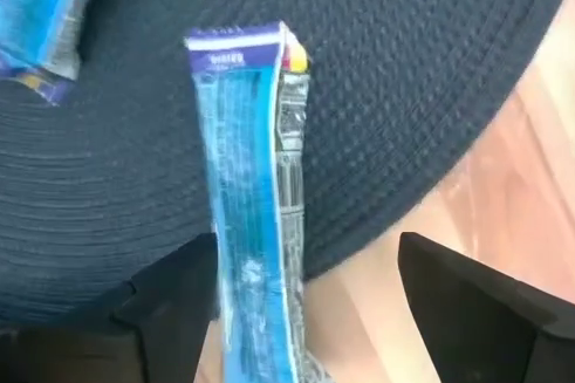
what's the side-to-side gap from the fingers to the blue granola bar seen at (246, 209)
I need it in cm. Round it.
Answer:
2 left
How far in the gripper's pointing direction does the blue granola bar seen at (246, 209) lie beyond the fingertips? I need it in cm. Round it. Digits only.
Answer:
1
